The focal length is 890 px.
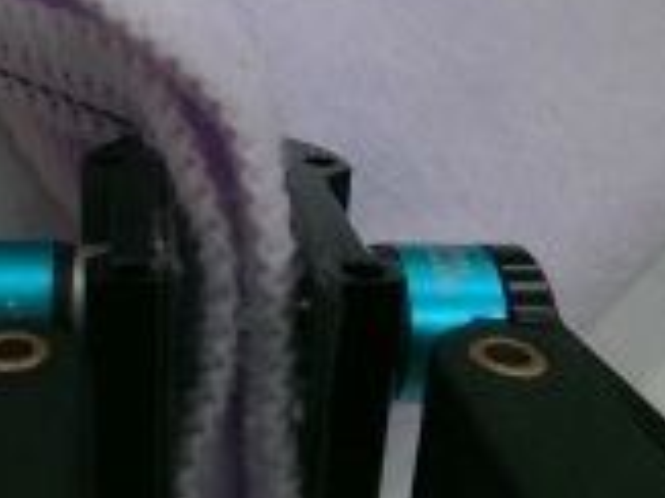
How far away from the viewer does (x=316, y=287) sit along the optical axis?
3.14 inches

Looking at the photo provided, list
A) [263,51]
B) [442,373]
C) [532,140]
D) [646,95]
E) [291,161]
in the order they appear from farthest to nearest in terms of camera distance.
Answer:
[646,95] > [532,140] > [263,51] > [291,161] > [442,373]

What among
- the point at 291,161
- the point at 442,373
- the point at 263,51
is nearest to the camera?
the point at 442,373

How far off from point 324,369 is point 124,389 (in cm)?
1.7

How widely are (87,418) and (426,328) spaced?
30 millimetres

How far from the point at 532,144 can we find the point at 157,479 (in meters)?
0.09

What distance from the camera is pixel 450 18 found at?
15.8 centimetres

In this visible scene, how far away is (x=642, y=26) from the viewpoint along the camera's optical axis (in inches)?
7.38

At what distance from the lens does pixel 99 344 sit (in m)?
0.07

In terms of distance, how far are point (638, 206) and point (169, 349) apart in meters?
0.10

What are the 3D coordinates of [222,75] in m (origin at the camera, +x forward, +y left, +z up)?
(0.086, 0.011, 0.017)

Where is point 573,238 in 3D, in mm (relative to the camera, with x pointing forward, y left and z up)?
(137, -33, 2)

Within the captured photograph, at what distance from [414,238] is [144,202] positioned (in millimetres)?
47

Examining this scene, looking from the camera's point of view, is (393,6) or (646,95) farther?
(646,95)

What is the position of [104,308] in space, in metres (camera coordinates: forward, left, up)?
(0.073, 0.019, -0.005)

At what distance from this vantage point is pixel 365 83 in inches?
5.27

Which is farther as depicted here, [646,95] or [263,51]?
[646,95]

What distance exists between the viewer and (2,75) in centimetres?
9.1

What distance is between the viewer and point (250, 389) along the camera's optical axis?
0.283ft

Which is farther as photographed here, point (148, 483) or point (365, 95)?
point (365, 95)

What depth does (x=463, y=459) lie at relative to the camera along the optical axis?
0.230 feet

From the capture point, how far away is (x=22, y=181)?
0.307 feet

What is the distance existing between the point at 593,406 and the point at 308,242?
27 millimetres
